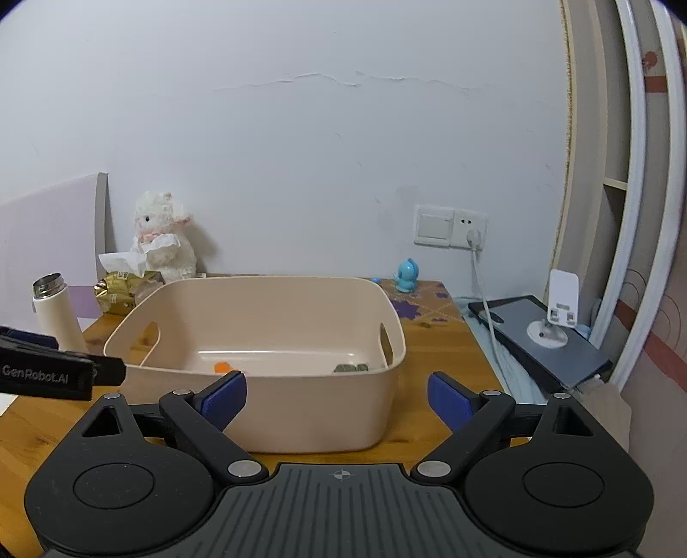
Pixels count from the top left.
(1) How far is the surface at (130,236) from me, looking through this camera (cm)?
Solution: Estimated at 72.3 cm.
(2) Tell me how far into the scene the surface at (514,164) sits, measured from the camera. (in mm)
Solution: 623 mm from the camera.
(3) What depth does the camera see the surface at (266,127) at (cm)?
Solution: About 61.2 cm from the camera.
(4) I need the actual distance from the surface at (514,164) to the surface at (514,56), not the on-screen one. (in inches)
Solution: roughly 11.0 in
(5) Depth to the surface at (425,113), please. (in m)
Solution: The surface at (425,113) sits about 0.591 m away.
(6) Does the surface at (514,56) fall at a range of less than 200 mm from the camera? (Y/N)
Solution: N
